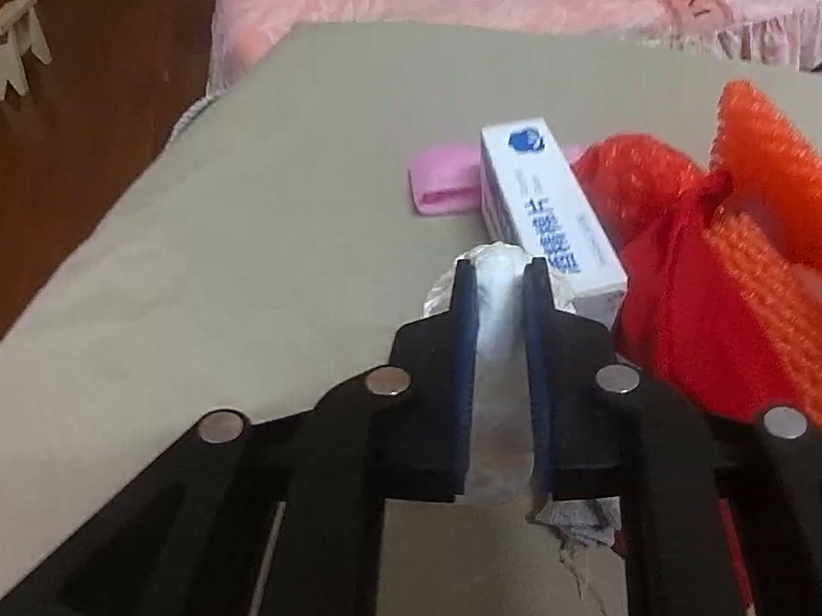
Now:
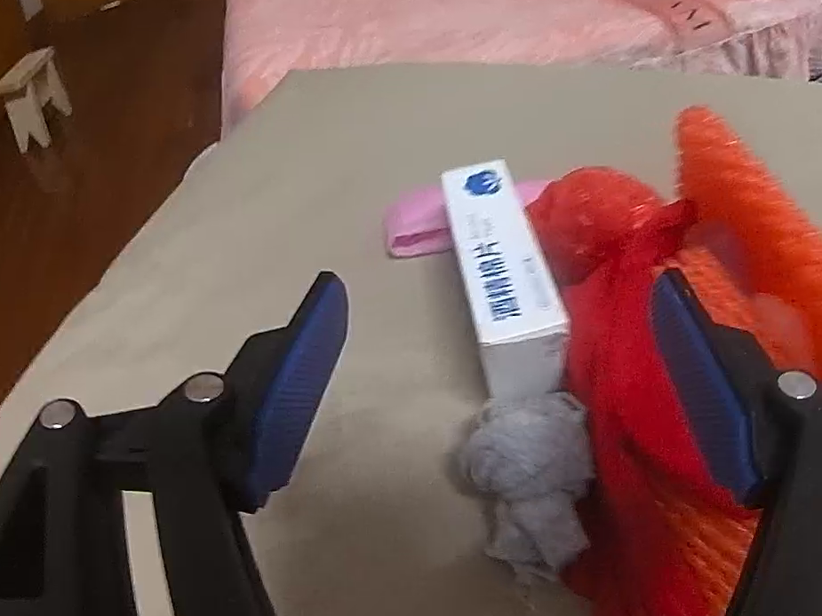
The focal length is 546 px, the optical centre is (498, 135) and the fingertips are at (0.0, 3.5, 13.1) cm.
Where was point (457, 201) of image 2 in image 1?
[501, 156]
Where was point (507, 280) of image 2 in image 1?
[562, 237]
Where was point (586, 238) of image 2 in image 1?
[631, 201]
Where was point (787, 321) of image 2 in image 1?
out of view
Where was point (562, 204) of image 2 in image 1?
[608, 166]
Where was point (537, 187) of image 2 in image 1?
[576, 150]
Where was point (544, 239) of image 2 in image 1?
[592, 199]
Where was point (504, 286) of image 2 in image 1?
[560, 243]
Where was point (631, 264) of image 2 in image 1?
[683, 226]
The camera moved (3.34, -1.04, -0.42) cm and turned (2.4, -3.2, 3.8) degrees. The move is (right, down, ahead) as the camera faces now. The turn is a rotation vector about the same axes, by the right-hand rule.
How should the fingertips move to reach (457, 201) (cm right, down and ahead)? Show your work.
In image 1: (501, 156)
Lens distortion: small
Corrected for the turn = (501, 156) rotated by (-2.4, 3.2, -3.8) degrees = (534, 178)
Shift in x = 534 − 457 = 77 px
Pixels from centre = 534 − 498 = 36 px
Depth = (focal length × move right − pixels from centre × move ahead) ÷ shift = (546 × 3.34 − 36 × (-0.42)) ÷ 77 = (1823.64 − (-15.12)) ÷ 77 = 1838.76 ÷ 77 = 23.9 cm
Right of the camera = (x − centre x) × depth ÷ focal length = (457 − 498) × 23.9 ÷ 546 = -1.8 cm
Down from the camera = (y − centre y) × depth ÷ focal length = (201 − 135) × 23.9 ÷ 546 = 2.9 cm
From the fingertips = (right, down, depth) − fingertips = (-1.8, 2.9, 23.9) − (0.0, 3.5, 13.1) = (-1.8, -0.6, 10.8) cm
Between the fingers? no
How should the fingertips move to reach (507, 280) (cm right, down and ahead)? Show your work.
In image 1: (562, 237)
Lens distortion: small
Corrected for the turn = (562, 237) rotated by (-2.4, 3.2, -3.8) degrees = (601, 256)
Shift in x = 601 − 507 = 94 px
Pixels from centre = 601 − 498 = 103 px
Depth = (focal length × move right − pixels from centre × move ahead) ÷ shift = (546 × 3.34 − 103 × (-0.42)) ÷ 94 = (1823.64 − (-43.26)) ÷ 94 = 1866.9 ÷ 94 = 19.9 cm
Right of the camera = (x − centre x) × depth ÷ focal length = (507 − 498) × 19.9 ÷ 546 = 0.3 cm
Down from the camera = (y − centre y) × depth ÷ focal length = (280 − 135) × 19.9 ÷ 546 = 5.3 cm
From the fingertips = (right, down, depth) − fingertips = (0.3, 5.3, 19.9) − (0.0, 3.5, 13.1) = (0.3, 1.8, 6.8) cm
Between the fingers? no
